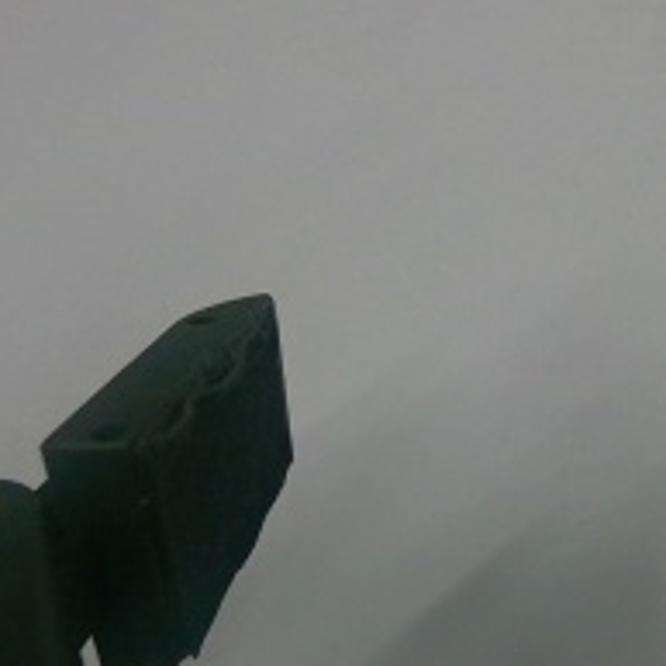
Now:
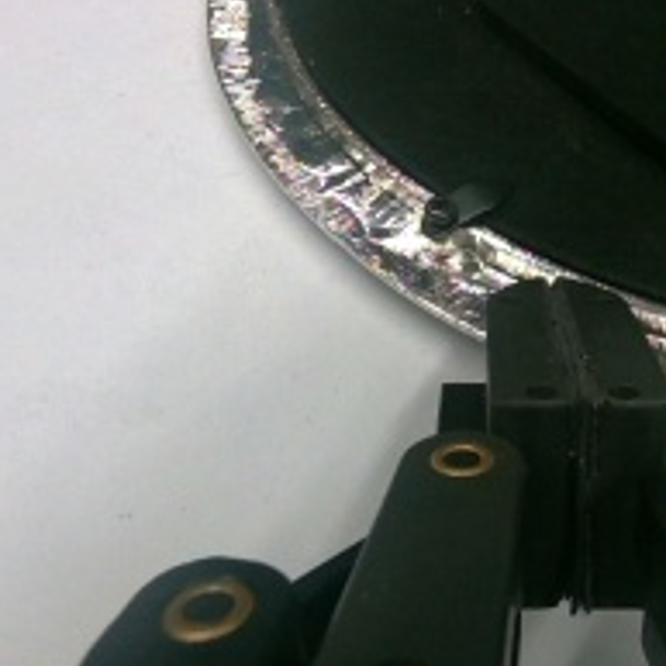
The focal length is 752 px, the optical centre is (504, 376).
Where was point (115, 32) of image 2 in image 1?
out of view
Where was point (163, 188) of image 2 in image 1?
out of view
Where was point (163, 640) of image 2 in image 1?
on the gripper
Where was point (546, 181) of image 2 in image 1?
out of view
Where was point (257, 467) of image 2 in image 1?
out of view
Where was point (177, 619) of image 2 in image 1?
on the gripper
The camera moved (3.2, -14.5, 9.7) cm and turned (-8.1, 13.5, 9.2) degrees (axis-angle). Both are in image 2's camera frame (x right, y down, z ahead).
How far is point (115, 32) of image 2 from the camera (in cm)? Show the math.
Same point in image 1: out of view, so can't triangulate
Depth ≈ 14.8 cm
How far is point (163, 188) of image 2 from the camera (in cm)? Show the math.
Same point in image 1: out of view, so can't triangulate
Depth ≈ 13.1 cm
